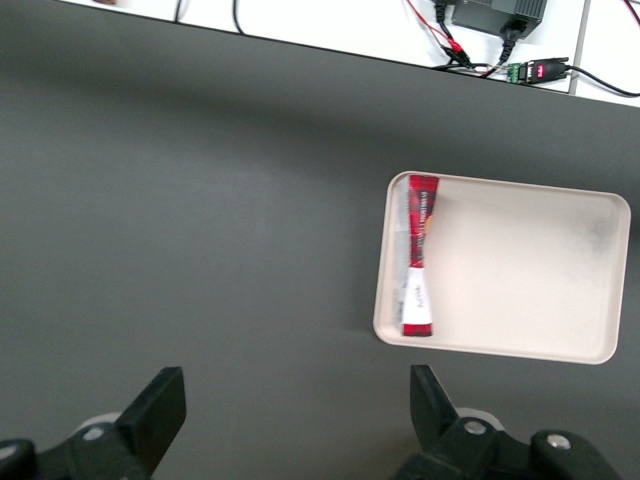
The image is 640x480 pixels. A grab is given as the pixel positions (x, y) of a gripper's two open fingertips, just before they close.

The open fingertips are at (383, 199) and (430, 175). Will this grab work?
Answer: No

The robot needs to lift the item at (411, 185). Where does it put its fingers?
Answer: [[400, 221], [433, 226]]

